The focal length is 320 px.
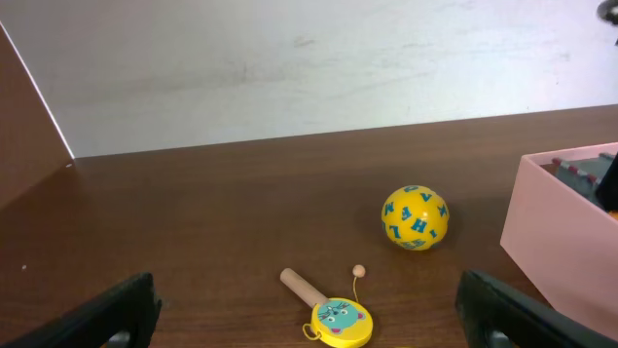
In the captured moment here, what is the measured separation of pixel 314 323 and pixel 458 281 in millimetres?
145

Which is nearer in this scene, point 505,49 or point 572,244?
point 572,244

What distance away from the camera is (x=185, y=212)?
0.456 meters

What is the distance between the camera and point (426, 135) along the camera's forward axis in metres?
0.577

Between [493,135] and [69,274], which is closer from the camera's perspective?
[69,274]

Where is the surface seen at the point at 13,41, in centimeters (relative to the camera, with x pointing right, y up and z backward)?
(-55.1, 24.6, -58.9)

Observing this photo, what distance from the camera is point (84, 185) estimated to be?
1.877 feet

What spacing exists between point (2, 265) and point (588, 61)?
0.968m

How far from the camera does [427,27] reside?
549 mm

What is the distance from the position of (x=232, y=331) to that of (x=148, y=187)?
344 millimetres

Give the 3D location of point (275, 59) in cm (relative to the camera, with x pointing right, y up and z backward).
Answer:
(-6.1, 21.0, -58.2)

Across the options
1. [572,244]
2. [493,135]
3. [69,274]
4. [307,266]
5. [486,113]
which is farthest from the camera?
[486,113]

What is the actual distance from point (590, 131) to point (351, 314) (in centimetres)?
53.1

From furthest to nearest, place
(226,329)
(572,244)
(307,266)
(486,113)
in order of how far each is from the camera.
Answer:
(486,113), (307,266), (226,329), (572,244)

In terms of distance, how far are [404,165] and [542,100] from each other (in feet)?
1.119

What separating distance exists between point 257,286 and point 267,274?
0.056 feet

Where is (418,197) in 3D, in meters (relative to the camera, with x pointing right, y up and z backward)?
(0.111, -0.024, -0.319)

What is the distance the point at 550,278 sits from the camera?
0.828 ft

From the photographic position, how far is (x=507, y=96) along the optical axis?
0.596 m

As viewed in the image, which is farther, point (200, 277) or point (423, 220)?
point (200, 277)

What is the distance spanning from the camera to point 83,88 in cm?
62.1

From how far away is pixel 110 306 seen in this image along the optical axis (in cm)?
7.4

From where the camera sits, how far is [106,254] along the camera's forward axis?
0.398 metres
